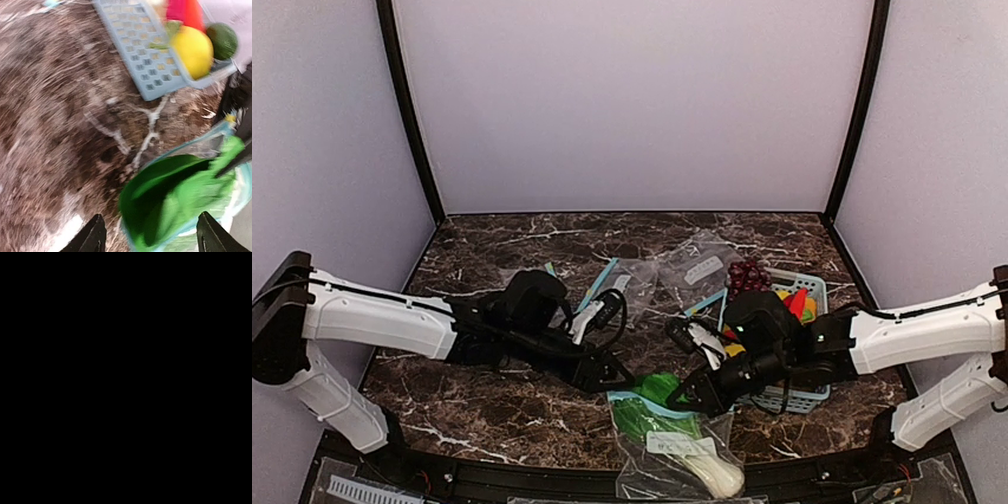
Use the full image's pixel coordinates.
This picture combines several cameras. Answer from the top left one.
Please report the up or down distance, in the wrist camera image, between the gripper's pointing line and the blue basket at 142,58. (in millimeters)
up: 78mm
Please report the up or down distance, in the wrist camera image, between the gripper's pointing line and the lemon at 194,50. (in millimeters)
up: 90mm
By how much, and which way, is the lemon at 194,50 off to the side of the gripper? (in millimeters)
right: 50mm
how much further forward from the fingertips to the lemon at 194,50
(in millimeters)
around 147mm
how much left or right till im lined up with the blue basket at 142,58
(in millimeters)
left: 10mm
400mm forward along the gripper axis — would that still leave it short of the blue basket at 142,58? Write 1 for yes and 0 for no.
0
